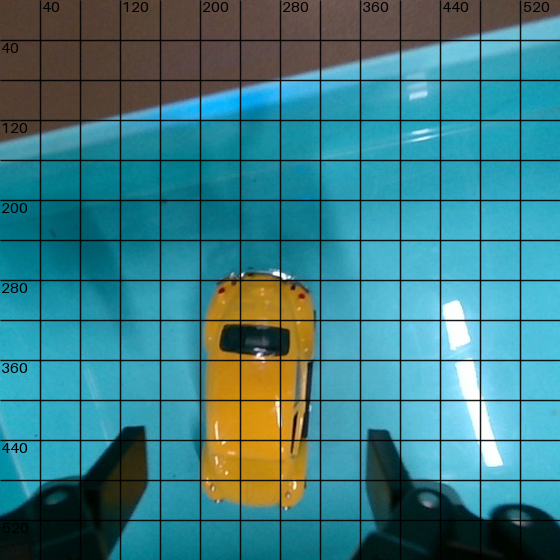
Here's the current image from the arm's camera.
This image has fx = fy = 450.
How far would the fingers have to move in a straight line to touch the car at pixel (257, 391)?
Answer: The gap is 2.1 centimeters.
